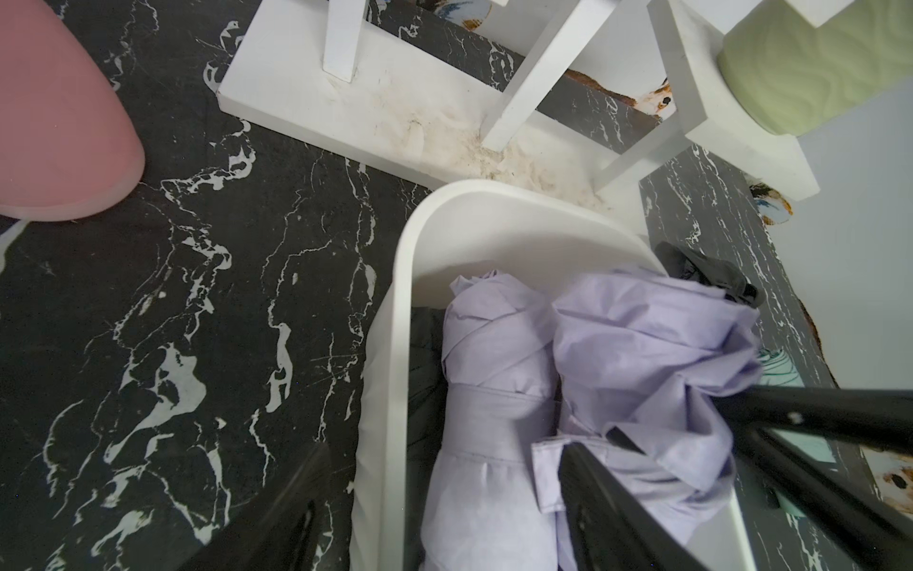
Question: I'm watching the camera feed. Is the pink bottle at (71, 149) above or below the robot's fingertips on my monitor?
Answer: above

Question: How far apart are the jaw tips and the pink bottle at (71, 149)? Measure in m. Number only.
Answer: 0.223

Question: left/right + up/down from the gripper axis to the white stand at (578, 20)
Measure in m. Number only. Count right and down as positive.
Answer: [0.092, -0.138]

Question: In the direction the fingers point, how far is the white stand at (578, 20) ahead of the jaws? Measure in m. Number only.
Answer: 0.212

